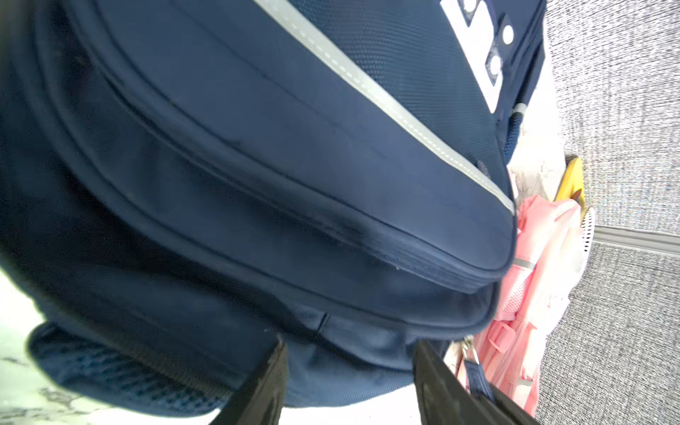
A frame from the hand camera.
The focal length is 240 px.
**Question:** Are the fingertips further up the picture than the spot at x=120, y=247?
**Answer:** No.

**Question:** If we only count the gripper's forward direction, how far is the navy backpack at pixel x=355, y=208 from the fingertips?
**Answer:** About 2.0 centimeters.

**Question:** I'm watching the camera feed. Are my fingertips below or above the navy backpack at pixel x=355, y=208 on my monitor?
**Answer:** Below.

